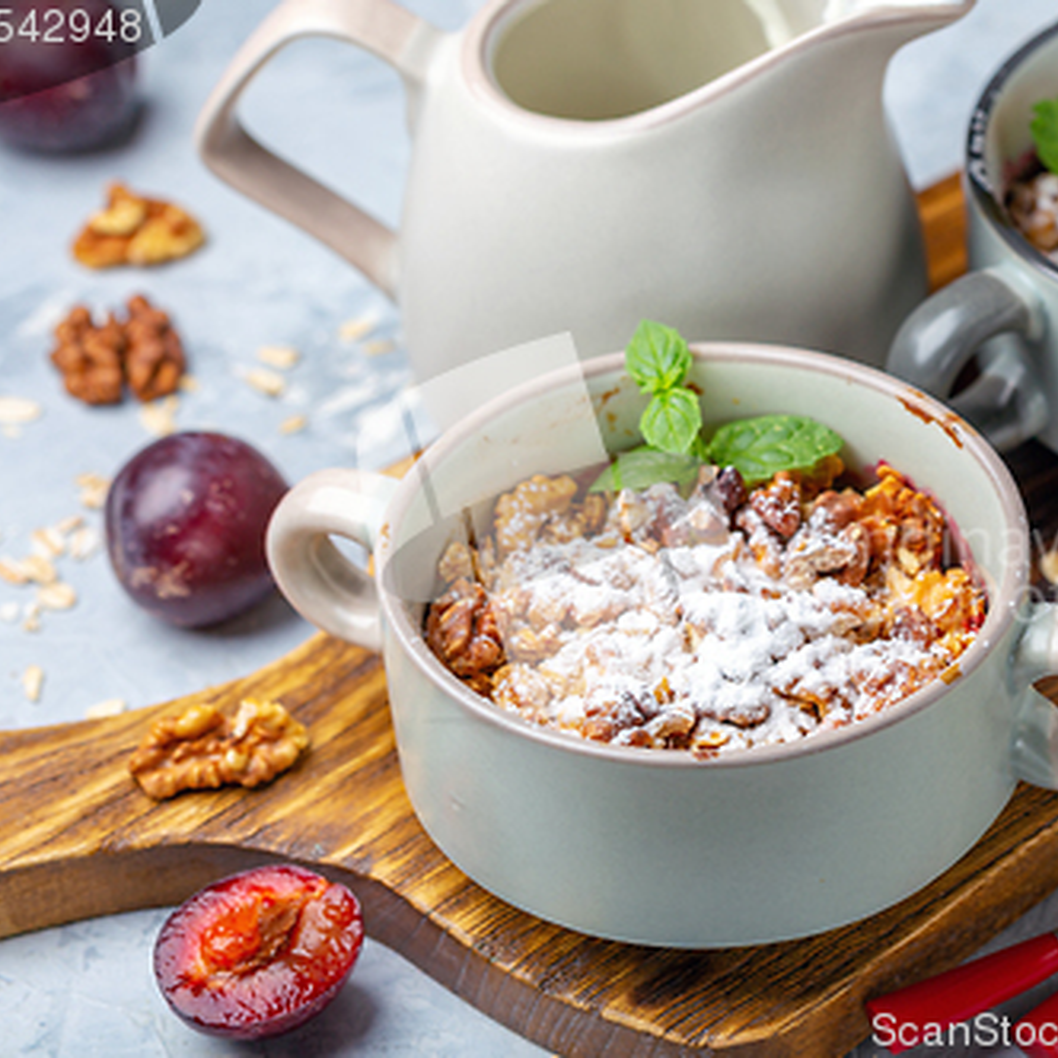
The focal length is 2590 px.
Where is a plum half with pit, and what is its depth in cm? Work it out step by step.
Pixel: (259, 951)
Opposite edges: (160, 989), (358, 913)
Size in the image = √((358 − 160)² + (989 − 913)²) = 212 px
Real size ≈ 3.7 cm
Distance = focal length × real size / size in the image = 2590 × 3.7 / 212 = 45.2 cm
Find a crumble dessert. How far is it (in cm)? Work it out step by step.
Pixel: (705, 610)
Opposite edges: (425, 629), (979, 597)
Size in the image = √((979 − 425)² + (629 − 597)²) = 555 px
Real size ≈ 9.7 cm
Distance = focal length × real size / size in the image = 2590 × 9.7 / 555 = 45.3 cm
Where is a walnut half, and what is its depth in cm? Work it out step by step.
Pixel: (218, 750)
Opposite edges: (129, 766), (307, 731)
Size in the image = √((307 − 129)² + (766 − 731)²) = 181 px
Real size ≈ 3.4 cm
Distance = focal length × real size / size in the image = 2590 × 3.4 / 181 = 48.7 cm
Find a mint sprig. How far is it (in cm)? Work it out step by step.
Pixel: (683, 425)
Opposite edges: (626, 371), (836, 454)
Size in the image = √((836 − 626)² + (454 − 371)²) = 226 px
Real size ≈ 4.1 cm
Distance = focal length × real size / size in the image = 2590 × 4.1 / 226 = 47.0 cm
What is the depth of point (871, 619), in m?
0.455
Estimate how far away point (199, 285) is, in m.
0.623
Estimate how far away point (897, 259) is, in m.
0.522
